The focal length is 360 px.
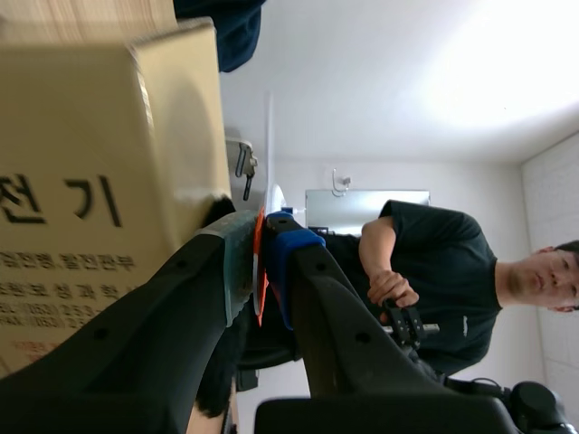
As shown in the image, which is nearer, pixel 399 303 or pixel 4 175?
pixel 4 175

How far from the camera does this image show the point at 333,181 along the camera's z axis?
2.758m

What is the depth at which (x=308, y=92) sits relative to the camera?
5.737 feet

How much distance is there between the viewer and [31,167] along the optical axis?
0.111 metres

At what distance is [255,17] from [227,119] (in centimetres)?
158.1

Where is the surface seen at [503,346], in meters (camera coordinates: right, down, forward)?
(1.432, 0.909, 2.406)

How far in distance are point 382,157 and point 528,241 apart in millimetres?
1228

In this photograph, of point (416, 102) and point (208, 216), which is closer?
point (208, 216)

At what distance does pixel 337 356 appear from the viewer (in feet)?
0.198

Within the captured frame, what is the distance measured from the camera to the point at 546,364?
2.338 m

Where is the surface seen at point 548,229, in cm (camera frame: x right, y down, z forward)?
(165.7, 9.4, 228.6)

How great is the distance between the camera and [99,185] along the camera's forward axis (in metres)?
0.115

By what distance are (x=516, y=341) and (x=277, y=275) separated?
288.7cm

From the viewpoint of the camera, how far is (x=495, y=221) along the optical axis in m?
2.585

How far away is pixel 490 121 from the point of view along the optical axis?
76.76 inches

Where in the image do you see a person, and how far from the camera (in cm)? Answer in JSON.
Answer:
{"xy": [424, 272], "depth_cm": 83.0}

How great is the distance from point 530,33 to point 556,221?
1.411m

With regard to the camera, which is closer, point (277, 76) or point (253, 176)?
point (277, 76)
